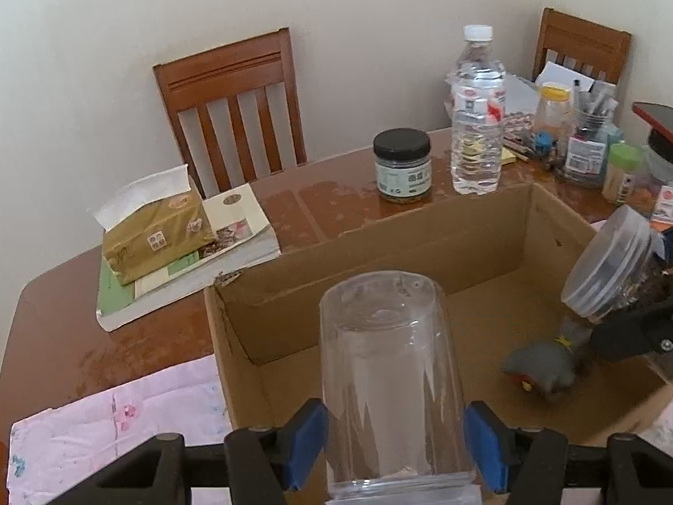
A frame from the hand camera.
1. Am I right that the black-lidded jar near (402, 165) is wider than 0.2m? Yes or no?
No.
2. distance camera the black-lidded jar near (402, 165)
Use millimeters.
Close to 486mm.
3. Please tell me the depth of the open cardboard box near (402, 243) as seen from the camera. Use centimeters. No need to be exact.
Its depth is about 35cm.
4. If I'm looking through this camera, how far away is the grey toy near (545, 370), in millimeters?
Close to 300mm.
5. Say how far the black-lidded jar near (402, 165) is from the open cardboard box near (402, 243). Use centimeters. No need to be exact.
I get 18cm.
